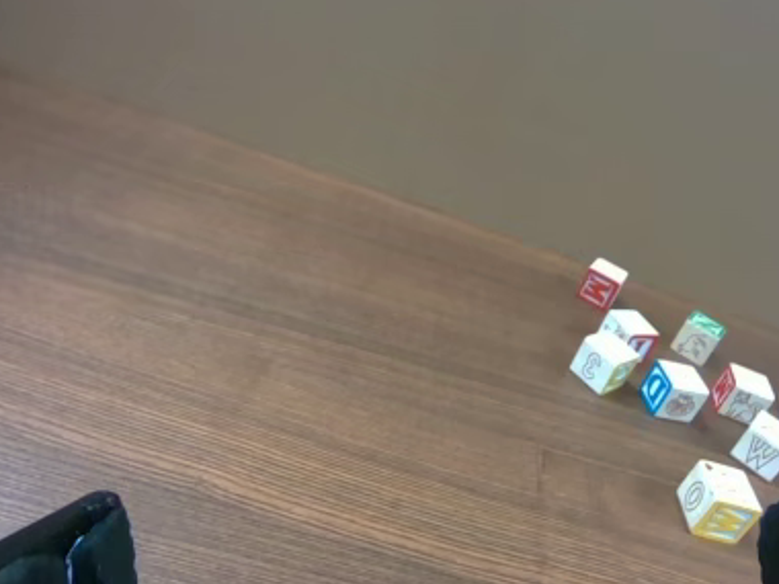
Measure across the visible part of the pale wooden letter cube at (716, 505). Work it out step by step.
Actual size ≈ 4.4 cm
Opposite edges: (695, 535), (741, 472)
Size in the image = √((741 − 695)² + (535 − 472)²) = 78 px
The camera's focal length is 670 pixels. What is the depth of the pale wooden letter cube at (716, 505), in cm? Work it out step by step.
Distance = focal length × actual size ÷ size in the image = 670 × 4.4 ÷ 78 = 37.8 cm
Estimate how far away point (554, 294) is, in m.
0.559
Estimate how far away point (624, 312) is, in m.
0.504
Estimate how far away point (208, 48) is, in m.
0.573
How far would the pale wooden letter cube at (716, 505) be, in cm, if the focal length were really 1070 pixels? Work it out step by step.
Distance = focal length × actual size ÷ size in the image = 1070 × 4.4 ÷ 78 = 60.4 cm
